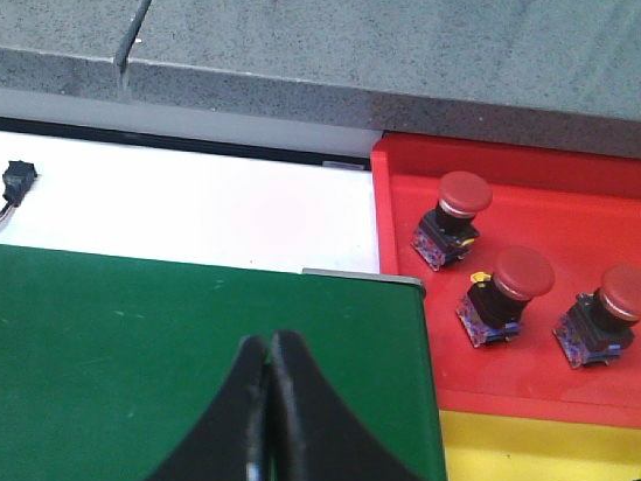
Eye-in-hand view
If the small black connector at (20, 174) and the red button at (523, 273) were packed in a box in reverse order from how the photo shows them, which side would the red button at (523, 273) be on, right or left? left
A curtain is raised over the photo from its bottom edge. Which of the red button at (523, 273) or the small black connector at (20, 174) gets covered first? the red button
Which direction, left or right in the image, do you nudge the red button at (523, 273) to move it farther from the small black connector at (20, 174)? right
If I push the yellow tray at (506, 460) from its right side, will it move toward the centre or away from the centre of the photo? toward the centre
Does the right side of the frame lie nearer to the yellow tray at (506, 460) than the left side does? yes
